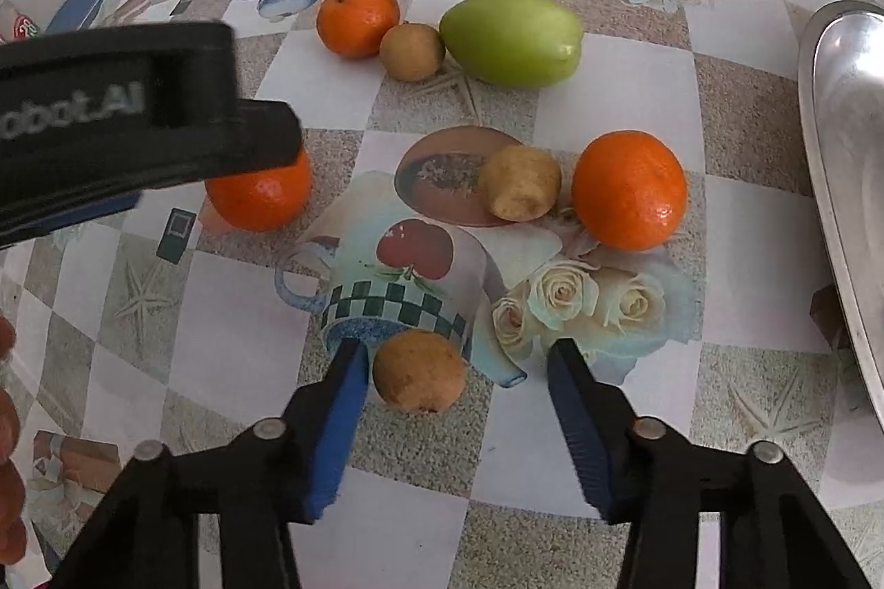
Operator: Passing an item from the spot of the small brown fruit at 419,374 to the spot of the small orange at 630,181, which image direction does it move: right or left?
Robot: Right
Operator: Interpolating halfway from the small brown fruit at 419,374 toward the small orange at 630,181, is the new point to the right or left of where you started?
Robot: Right
